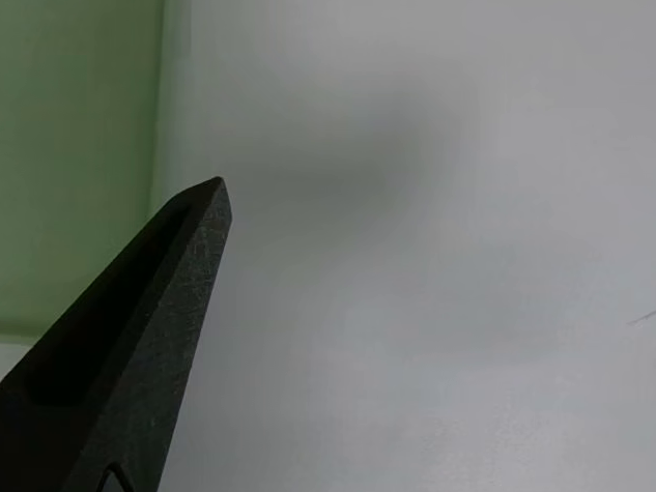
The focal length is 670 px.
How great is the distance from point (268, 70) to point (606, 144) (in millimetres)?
140

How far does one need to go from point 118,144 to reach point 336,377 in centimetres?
12.1

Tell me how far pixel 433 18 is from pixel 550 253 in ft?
0.350

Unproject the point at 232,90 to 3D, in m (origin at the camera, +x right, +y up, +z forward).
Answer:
(-0.036, 0.060, 0.268)

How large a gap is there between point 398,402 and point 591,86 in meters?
0.151

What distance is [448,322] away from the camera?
0.866ft

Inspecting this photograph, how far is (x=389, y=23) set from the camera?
0.268m

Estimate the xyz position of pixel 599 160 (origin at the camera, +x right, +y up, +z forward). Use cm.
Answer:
(11.2, 3.6, 26.5)

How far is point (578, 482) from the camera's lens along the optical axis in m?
0.262

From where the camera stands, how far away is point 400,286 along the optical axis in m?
0.265

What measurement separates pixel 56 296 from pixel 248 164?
8.6cm

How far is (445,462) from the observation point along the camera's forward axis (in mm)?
263

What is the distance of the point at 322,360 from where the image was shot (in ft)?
0.868

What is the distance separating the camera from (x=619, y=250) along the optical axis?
0.865ft

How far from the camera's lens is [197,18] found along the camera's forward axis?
269 millimetres

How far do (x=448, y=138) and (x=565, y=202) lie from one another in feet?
0.180

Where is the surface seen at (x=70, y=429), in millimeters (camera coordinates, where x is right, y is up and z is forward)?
(-26, -19, 73)

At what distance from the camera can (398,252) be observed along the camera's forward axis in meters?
0.265
